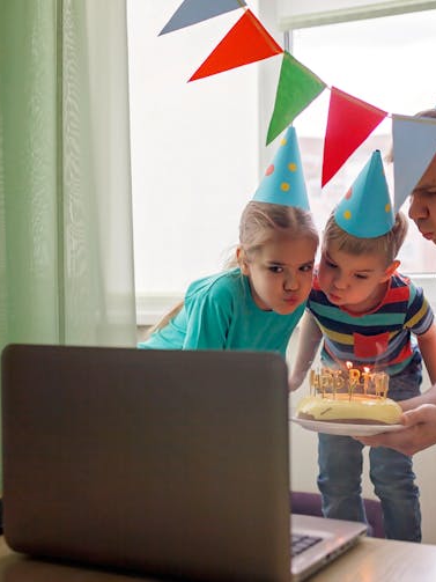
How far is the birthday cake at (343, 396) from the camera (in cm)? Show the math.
Opposite edges: (298, 405), (402, 412)
Real size: about 19.8 cm
Apparent size = sqrt((402 - 298)^2 + (412 - 405)^2) = 104 px
Focal length: about 770 px
Distance = focal length * real size / apparent size = 770 * 19.8 / 104 = 146.6 cm
